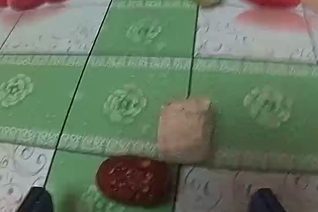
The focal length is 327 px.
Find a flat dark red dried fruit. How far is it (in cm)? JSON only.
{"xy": [134, 181], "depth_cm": 11.7}
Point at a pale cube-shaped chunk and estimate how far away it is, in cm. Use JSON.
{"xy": [186, 129], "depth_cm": 12.1}
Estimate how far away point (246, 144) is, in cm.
13.7
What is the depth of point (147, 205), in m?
0.128
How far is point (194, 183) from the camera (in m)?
0.130
